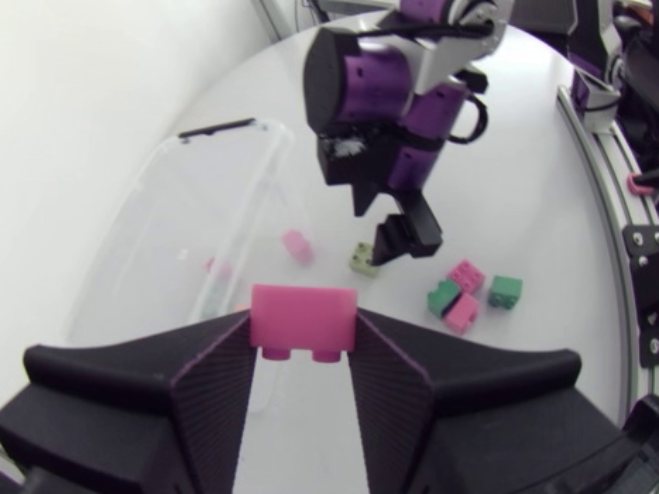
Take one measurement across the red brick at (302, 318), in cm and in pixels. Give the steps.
Actual span: about 2.0 cm
Edges: (301, 349), (304, 287)
Apparent span = sqrt((304 - 301)^2 + (349 - 287)^2) = 62 px
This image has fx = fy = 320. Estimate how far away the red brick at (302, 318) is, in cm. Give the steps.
Distance from the camera = focal length * actual span / apparent span = 320 * 2.0 / 62 = 10.3 cm
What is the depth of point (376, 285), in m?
0.351
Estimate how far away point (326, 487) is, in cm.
24.4
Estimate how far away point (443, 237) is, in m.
0.350
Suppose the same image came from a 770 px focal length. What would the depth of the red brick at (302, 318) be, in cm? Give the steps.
Distance from the camera = focal length * actual span / apparent span = 770 * 2.0 / 62 = 24.8 cm
